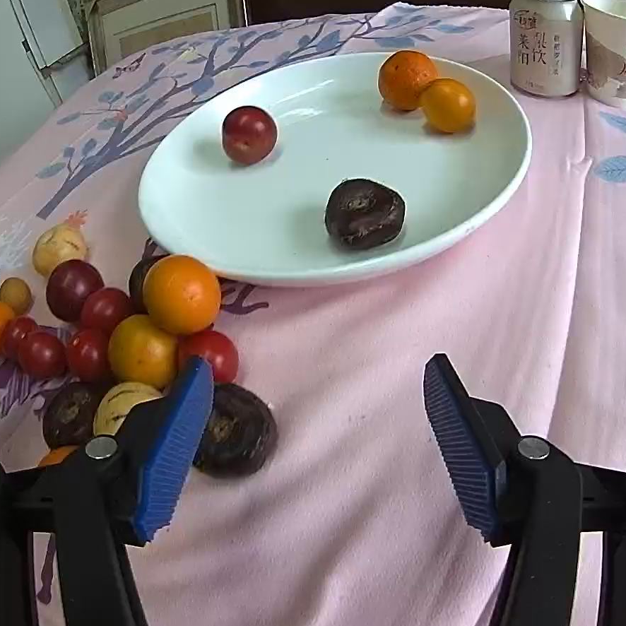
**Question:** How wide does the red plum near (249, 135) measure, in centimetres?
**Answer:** Approximately 3.8 cm

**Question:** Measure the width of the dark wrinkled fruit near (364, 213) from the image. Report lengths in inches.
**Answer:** Approximately 1.6 in

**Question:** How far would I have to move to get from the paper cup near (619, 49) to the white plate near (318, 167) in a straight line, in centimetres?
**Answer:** Approximately 25.4 cm

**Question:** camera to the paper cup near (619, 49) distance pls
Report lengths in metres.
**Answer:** Approximately 0.247 m

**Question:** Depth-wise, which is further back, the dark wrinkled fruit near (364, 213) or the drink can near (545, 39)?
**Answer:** The drink can

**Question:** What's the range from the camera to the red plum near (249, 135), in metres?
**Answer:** Approximately 0.287 m

